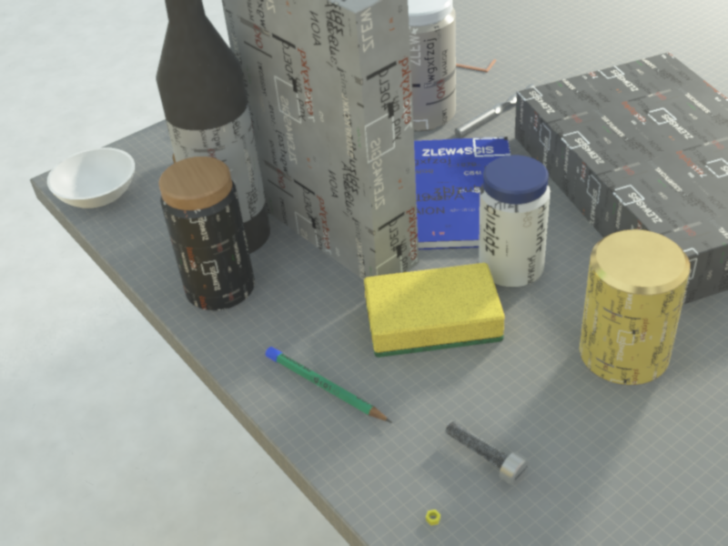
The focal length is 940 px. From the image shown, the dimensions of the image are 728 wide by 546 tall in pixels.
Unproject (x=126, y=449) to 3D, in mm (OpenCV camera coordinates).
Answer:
(-409, 302, 1607)

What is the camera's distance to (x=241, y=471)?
1554 mm

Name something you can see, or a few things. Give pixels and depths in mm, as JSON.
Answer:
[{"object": "sponge", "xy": [433, 309], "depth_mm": 804}, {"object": "bowl", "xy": [92, 176], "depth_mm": 1030}, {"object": "jar", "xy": [514, 219], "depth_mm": 801}]

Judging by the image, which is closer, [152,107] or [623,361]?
[623,361]

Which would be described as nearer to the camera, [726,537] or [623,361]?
[726,537]

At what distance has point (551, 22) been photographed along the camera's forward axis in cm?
122.9

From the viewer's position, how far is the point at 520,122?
39.89 inches

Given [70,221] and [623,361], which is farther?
[70,221]

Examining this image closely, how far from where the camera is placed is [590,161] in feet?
2.944

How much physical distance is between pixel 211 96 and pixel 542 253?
324 millimetres

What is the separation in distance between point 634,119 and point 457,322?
316 mm

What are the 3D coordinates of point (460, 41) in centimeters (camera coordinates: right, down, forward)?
(12.4, -29.9, 120.8)

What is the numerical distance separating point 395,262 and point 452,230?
0.258 ft

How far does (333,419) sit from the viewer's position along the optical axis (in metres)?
0.762

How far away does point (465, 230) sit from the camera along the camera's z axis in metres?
0.910

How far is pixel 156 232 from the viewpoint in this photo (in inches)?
37.76

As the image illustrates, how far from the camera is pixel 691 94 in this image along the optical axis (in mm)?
971

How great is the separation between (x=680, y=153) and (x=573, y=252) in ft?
0.461
